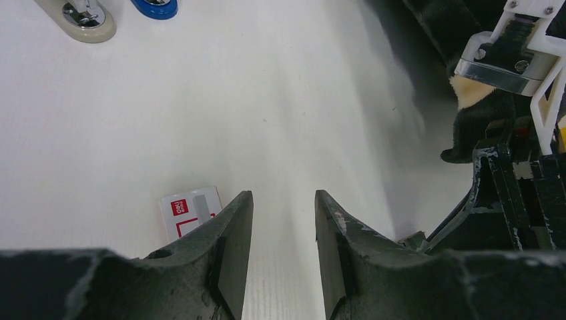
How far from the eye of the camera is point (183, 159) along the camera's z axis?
222 mm

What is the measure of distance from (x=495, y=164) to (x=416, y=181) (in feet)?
0.500

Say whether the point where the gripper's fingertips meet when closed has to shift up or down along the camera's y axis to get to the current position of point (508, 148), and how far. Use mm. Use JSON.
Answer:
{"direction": "up", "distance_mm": 25}

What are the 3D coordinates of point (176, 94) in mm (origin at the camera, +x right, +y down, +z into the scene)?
(-93, -56, 241)

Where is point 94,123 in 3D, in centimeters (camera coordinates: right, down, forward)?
(-14.0, -2.7, 20.7)

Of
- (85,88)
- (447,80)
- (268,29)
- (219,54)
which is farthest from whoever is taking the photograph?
(447,80)

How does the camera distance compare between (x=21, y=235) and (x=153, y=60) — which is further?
(x=153, y=60)

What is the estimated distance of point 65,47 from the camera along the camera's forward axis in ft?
0.724

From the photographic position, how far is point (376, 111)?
0.326 meters

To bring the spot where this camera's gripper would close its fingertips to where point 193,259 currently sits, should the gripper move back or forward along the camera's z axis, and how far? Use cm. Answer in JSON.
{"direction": "back", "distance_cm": 8.4}

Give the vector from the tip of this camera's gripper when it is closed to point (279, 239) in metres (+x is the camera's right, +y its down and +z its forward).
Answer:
(-0.004, 0.043, 0.077)

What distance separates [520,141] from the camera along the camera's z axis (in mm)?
159

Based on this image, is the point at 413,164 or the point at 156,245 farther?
the point at 413,164

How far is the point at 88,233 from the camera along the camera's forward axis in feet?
0.593

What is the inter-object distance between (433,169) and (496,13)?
161 millimetres

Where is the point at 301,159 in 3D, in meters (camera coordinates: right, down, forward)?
(0.012, -0.002, 0.263)

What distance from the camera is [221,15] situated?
11.56 inches

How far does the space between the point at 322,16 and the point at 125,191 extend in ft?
0.976

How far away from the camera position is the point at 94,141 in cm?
20.3

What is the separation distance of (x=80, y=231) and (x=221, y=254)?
0.156 m

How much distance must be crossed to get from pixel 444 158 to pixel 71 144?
1.022 ft

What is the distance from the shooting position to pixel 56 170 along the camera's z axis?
18.7cm

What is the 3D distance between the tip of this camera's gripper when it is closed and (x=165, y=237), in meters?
0.100

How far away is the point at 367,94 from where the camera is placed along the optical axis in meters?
0.331

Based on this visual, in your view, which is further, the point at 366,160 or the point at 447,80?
the point at 447,80

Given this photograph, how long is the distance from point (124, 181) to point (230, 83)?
0.407 feet

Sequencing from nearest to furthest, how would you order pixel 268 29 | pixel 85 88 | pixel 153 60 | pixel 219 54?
pixel 85 88, pixel 153 60, pixel 219 54, pixel 268 29
